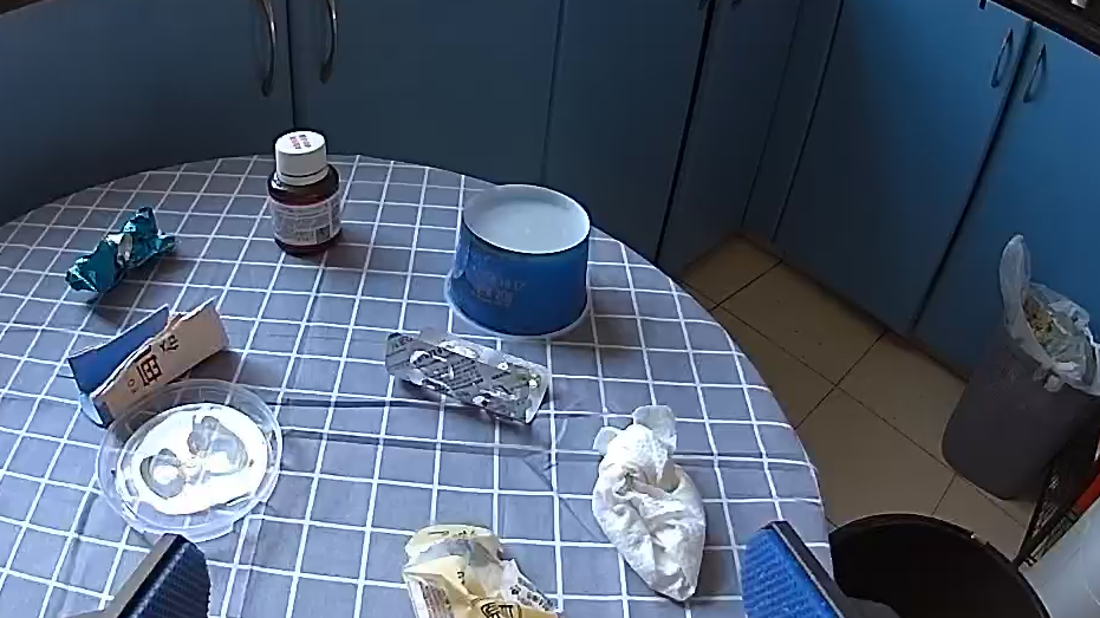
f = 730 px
Would you be wrong to say the lined grey bin located at (1026, 383) is in neither the centre nor the left of the picture?
1. yes
2. no
Answer:
2
Suppose the left side of the image were blacked out. Would the part of the lined grey bin located at (1026, 383) be hidden?
1. yes
2. no
Answer:
2
If rows were numbered upward starting from the bottom edge, which of the white crumpled tissue or the silver blister pack would be in a higher-numbered row?
1. the silver blister pack
2. the white crumpled tissue
Answer:
1
If the frame were rotated by two half-turns, where would the white crumpled tissue sit relative to the silver blister pack, right or left?
1. left
2. right
Answer:
2
